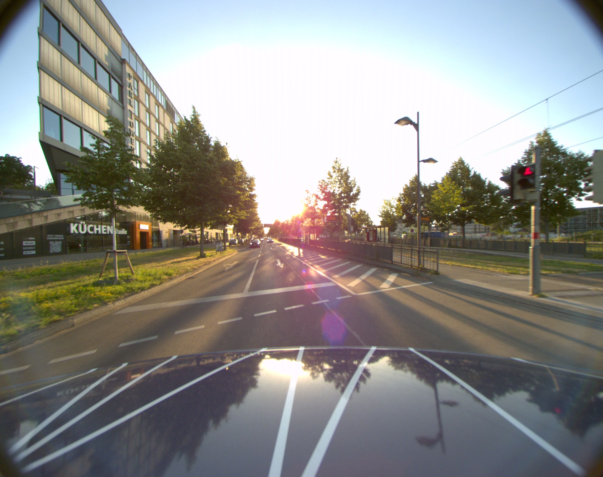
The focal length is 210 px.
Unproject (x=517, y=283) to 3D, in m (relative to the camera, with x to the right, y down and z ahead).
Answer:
(6.98, 1.39, 6.86)

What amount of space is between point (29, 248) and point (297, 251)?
74.5ft

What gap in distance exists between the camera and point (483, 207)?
28346mm

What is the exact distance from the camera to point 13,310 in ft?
16.2

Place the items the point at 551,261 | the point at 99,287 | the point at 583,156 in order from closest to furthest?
1. the point at 99,287
2. the point at 551,261
3. the point at 583,156

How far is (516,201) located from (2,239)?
28.9 metres

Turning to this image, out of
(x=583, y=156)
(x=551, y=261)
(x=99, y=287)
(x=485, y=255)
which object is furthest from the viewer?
(x=583, y=156)

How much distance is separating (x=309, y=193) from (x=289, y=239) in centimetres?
3116

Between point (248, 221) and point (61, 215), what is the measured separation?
87.6 feet

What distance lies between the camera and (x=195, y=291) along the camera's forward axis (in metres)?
7.38

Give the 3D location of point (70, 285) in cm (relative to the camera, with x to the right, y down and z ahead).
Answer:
(-823, 159, 750)

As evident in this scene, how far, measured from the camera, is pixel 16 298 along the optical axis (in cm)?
595

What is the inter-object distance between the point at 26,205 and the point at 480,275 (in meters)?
34.0

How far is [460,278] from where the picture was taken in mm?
7621

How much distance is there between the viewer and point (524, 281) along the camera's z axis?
7.21 meters

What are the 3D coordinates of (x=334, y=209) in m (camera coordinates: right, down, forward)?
(2.69, -2.67, 18.09)

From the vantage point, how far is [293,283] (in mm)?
8028

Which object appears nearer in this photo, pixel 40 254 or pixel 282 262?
pixel 282 262

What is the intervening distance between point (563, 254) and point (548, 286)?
11.3m

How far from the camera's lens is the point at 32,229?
17236 millimetres

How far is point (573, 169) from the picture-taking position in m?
20.8

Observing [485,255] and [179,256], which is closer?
[485,255]

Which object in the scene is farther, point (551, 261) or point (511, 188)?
point (551, 261)
